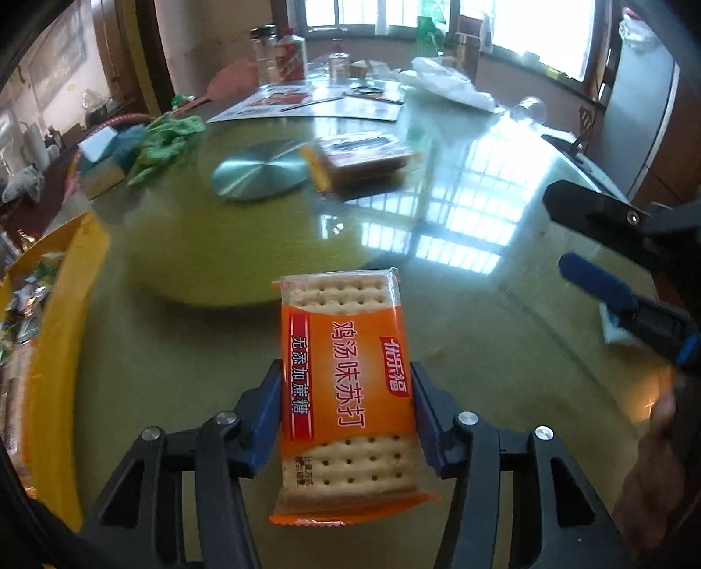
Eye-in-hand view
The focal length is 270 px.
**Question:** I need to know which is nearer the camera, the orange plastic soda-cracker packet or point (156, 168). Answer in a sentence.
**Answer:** Of the orange plastic soda-cracker packet and point (156, 168), the one in front from the camera's view is the orange plastic soda-cracker packet.

